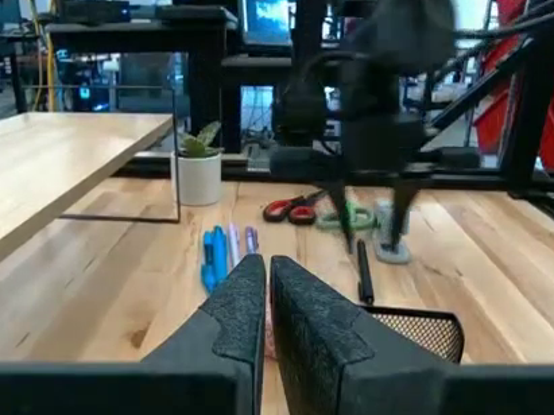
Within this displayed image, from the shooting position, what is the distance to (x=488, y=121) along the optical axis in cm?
287.6

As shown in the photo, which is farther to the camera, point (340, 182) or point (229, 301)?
point (340, 182)

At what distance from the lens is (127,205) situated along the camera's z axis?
0.64 metres

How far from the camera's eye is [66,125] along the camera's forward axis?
458mm

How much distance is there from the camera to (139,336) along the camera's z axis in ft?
1.19

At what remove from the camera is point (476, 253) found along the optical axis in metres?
0.54

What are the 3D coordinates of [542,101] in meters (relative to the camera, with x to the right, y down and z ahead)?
(0.407, -0.164, 0.714)

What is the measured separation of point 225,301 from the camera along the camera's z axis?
78mm

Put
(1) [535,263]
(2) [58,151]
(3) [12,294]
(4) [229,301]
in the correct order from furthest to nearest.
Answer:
(1) [535,263], (3) [12,294], (2) [58,151], (4) [229,301]

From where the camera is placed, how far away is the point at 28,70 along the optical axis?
3.35 metres

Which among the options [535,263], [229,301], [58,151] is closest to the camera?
[229,301]

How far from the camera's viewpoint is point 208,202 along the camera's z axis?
657mm

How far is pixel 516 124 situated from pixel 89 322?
69.3 cm

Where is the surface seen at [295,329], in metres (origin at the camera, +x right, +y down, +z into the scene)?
(0.003, 0.022, 0.081)

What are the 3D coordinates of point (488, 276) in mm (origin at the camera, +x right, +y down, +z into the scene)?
(223, 74, 491)

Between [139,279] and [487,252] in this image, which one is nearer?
[139,279]

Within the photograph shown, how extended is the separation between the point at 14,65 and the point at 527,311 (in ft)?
12.79

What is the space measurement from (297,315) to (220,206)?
22.74 inches

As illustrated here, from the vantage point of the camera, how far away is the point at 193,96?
1036 mm

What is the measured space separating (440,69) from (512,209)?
0.44 meters

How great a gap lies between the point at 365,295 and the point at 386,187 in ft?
1.14

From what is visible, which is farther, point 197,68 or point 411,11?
point 197,68
